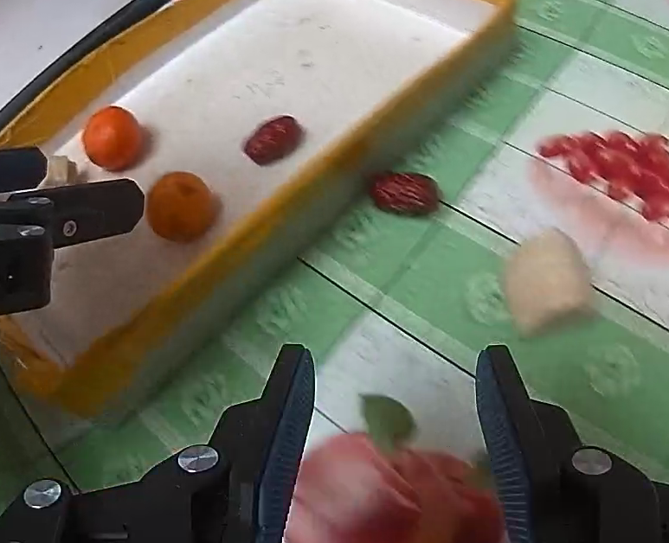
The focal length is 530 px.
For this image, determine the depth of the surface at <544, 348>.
Roughly 0.193 meters

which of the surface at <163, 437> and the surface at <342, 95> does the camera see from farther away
The surface at <342, 95>

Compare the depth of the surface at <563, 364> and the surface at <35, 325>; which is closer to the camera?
The surface at <563, 364>

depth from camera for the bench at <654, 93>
Roughly 0.243 meters

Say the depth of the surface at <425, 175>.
Roughly 0.225 meters

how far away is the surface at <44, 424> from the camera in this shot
Roughly 0.204 meters

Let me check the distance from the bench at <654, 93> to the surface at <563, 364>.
Roughly 0.170 meters

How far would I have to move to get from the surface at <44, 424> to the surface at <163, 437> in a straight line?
Roughly 0.059 meters

